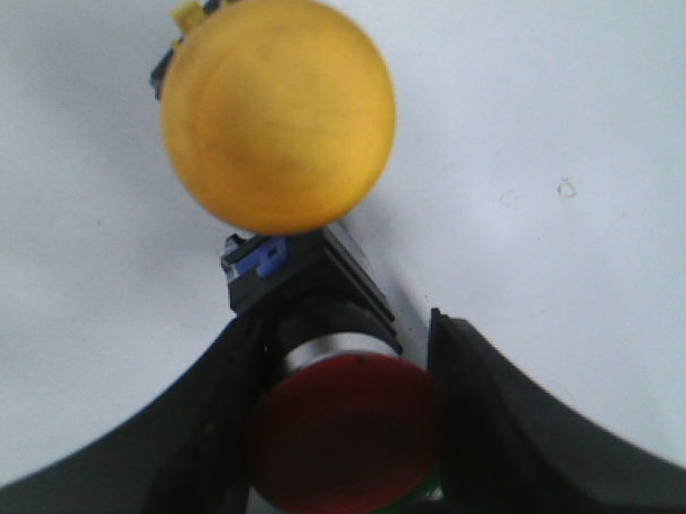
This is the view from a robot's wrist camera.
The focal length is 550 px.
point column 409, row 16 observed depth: 6 in
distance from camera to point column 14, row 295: 6 in
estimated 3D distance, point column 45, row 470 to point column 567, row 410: 3 in
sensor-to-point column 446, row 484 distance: 4 in
